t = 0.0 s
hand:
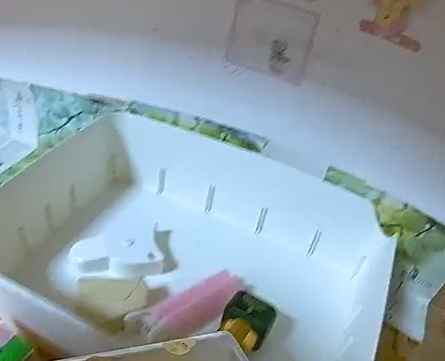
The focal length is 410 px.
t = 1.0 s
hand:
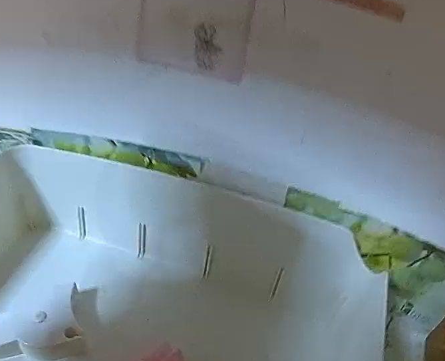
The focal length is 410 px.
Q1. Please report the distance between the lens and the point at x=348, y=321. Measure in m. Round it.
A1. 0.28 meters

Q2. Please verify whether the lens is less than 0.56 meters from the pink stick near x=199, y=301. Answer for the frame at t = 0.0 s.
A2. yes

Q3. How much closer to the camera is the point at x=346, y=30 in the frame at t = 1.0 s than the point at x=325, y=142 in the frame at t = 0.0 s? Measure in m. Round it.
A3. 0.14 meters

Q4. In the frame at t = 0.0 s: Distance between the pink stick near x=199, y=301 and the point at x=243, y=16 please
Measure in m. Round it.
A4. 0.25 meters

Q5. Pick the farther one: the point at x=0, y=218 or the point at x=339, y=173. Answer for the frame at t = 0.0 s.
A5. the point at x=339, y=173

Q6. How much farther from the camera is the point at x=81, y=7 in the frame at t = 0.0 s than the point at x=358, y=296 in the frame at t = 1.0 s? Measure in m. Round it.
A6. 0.12 meters

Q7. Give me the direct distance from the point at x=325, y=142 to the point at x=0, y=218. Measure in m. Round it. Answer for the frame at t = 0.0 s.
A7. 0.29 meters

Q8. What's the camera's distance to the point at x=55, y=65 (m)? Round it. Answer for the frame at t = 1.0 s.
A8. 0.29 meters

